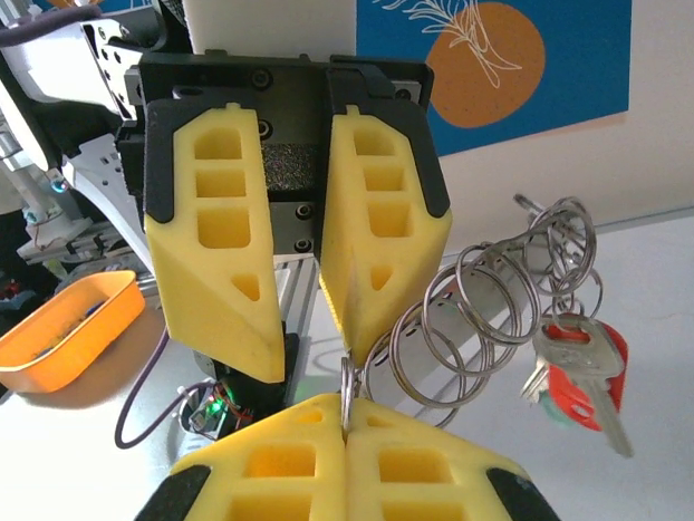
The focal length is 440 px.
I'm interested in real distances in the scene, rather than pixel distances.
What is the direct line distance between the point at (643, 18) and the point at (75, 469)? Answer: 89.3 cm
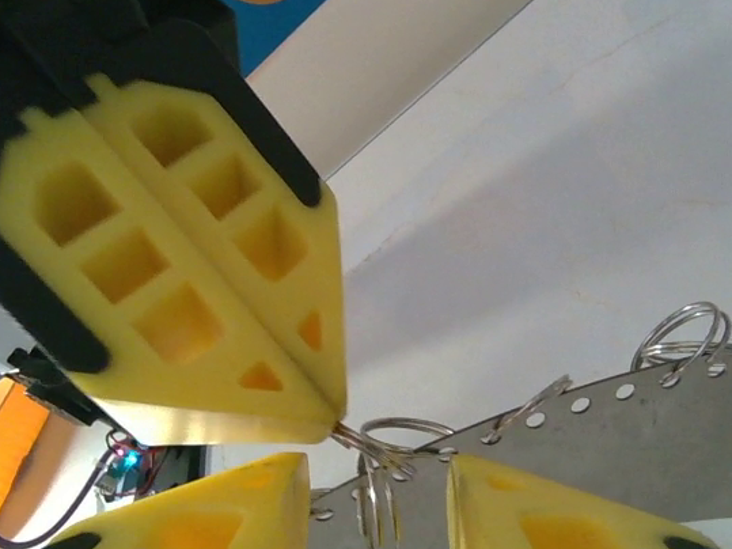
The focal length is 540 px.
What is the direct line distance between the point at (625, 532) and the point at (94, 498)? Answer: 55.9 cm
